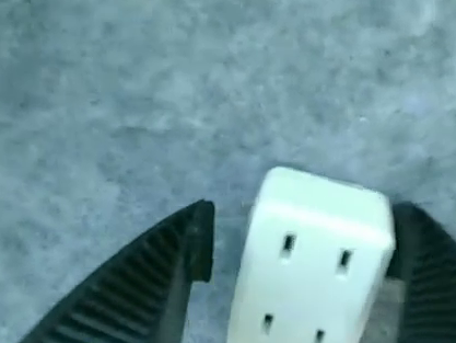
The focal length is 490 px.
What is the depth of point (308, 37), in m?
0.13
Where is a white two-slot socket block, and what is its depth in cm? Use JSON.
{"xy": [319, 241], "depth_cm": 12.1}
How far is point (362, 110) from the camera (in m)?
0.14
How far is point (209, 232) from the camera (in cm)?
12.2
